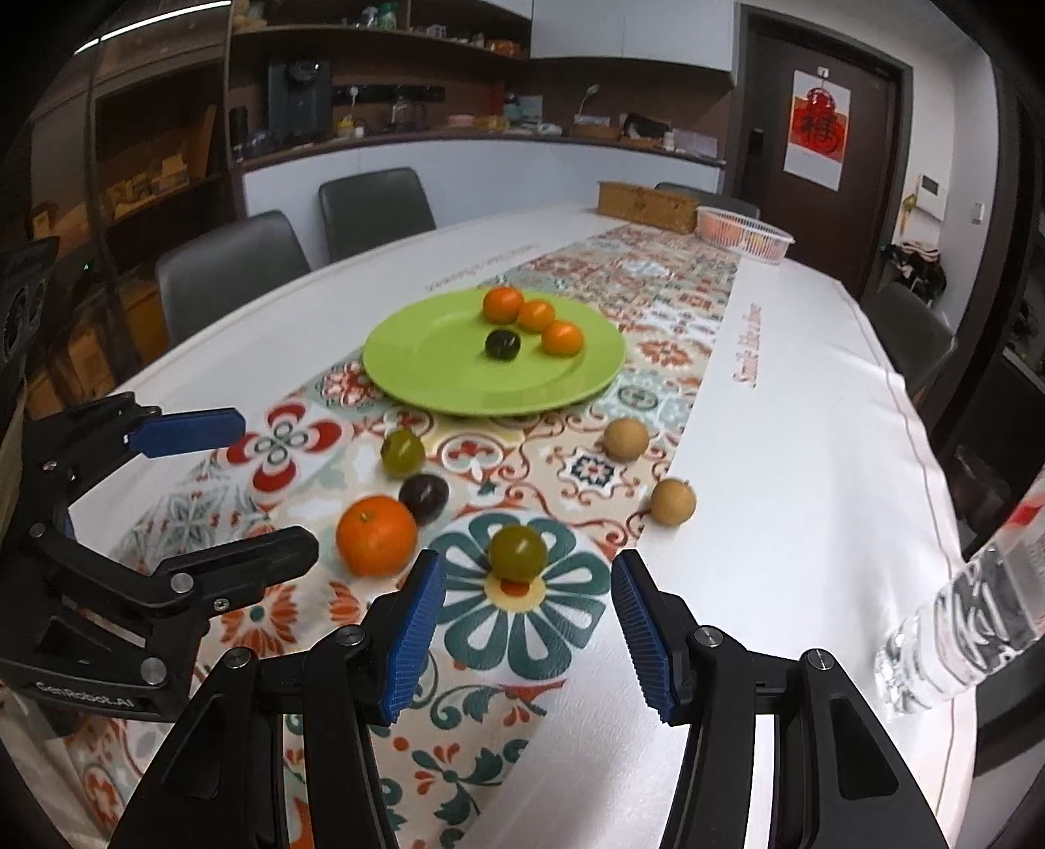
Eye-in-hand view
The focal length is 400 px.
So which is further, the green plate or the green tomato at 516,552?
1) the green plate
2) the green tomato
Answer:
1) the green plate
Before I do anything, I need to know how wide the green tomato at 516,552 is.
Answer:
3 centimetres
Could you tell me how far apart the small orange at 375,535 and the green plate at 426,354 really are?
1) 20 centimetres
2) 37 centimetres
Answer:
1) 20 centimetres
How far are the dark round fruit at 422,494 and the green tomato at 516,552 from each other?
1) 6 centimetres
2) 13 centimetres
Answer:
1) 6 centimetres
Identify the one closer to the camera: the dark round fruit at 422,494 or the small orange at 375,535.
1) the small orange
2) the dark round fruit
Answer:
1) the small orange
